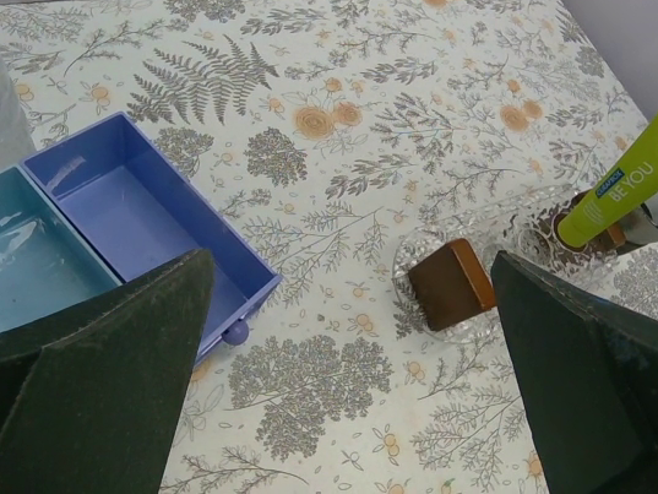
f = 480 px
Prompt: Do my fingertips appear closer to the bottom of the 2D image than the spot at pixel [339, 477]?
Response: No.

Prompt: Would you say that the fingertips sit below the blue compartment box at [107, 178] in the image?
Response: Yes.

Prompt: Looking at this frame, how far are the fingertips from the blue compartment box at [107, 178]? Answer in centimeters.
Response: ~30.8 centimeters.

